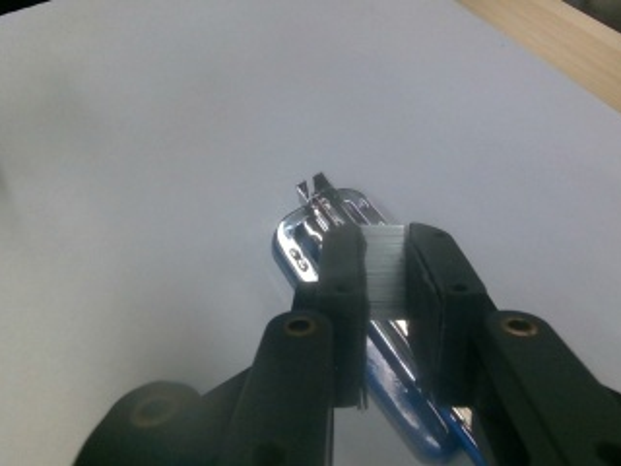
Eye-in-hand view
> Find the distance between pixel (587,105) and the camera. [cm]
25.5 centimetres
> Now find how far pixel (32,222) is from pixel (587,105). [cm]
34.7 centimetres
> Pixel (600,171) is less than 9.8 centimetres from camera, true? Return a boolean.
false
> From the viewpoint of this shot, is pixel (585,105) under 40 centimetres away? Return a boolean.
true
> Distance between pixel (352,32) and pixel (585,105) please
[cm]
17.3 centimetres
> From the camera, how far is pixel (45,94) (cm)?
32.0 centimetres
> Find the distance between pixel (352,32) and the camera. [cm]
32.0 centimetres
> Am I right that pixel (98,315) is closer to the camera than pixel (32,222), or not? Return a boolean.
true
